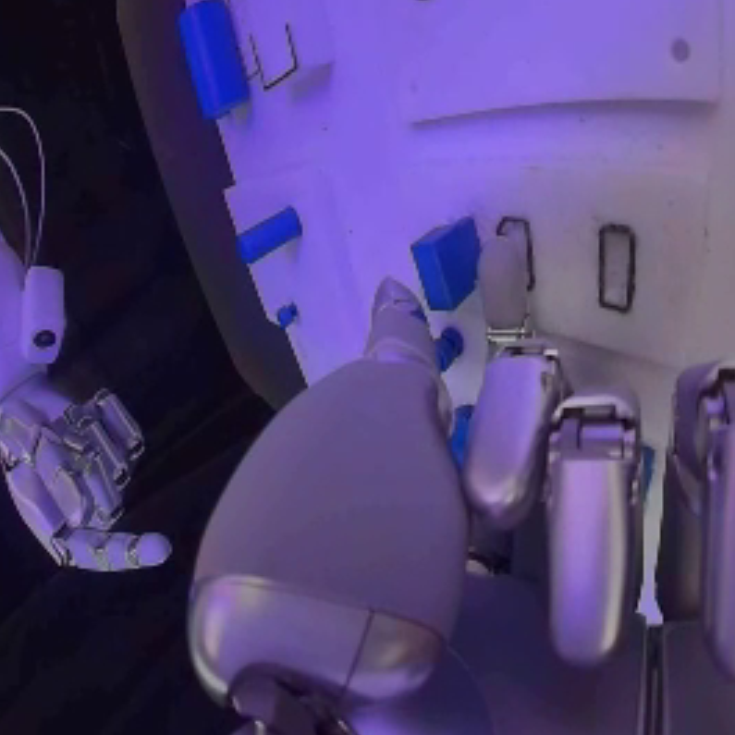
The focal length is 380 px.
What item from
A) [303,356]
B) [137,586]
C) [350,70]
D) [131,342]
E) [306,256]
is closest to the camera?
[350,70]

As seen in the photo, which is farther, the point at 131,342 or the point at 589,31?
the point at 131,342

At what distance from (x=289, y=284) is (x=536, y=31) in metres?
0.213

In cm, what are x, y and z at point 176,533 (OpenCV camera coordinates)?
(-45.9, 30.8, 81.7)

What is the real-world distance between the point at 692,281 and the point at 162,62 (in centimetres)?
47.1

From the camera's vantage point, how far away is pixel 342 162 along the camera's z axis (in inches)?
7.34

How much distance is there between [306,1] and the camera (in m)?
0.142

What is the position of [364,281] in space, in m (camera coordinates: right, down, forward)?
(-0.002, -0.040, 0.219)

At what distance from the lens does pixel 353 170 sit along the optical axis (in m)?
0.183

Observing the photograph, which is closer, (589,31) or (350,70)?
(589,31)

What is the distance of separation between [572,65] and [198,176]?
39.2 centimetres

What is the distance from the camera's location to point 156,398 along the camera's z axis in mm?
1059

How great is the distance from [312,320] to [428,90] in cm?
16.6

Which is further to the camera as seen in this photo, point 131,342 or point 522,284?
point 131,342

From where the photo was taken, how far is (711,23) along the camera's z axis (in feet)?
0.162

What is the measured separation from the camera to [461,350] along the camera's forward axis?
18.3cm

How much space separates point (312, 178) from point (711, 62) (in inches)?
7.37

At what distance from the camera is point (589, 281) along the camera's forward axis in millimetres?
108

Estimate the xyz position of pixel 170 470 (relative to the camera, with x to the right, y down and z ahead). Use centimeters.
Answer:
(-55.0, 22.4, 97.8)

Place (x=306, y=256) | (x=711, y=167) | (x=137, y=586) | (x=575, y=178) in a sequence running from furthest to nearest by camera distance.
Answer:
(x=137, y=586) → (x=306, y=256) → (x=575, y=178) → (x=711, y=167)

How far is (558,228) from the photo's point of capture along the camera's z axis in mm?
109

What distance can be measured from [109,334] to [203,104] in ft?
3.073

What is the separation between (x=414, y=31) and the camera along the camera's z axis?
0.381 ft
